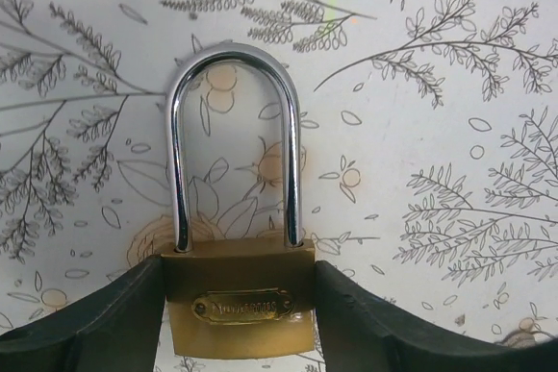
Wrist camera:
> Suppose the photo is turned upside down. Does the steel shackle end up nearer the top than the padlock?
No
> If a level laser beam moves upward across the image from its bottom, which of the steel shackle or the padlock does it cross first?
The padlock
